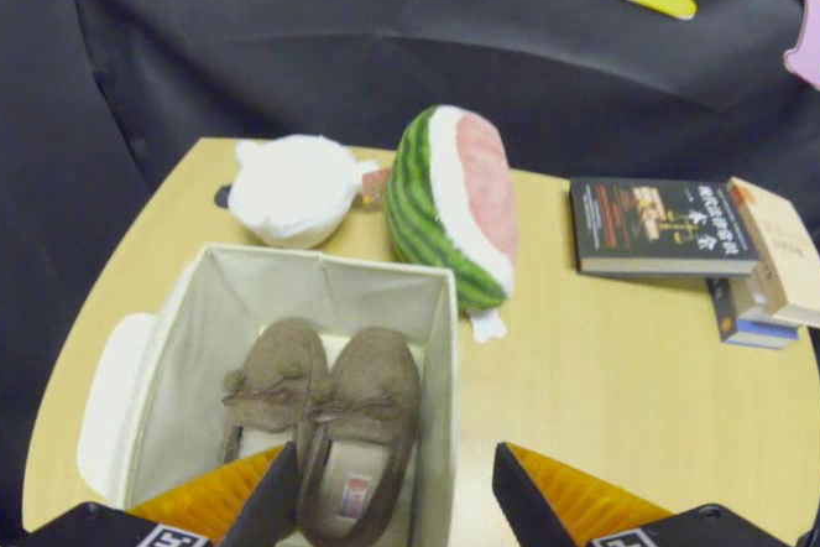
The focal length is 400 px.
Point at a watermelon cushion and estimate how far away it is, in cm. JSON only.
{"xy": [453, 203], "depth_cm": 38.3}
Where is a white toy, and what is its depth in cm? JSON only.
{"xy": [292, 187], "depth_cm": 42.4}
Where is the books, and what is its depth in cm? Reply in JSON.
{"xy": [699, 241], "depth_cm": 43.4}
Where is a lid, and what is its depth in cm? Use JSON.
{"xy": [111, 402], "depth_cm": 32.5}
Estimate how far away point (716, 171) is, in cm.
64.6
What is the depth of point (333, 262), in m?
0.286
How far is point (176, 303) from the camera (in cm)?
25.0
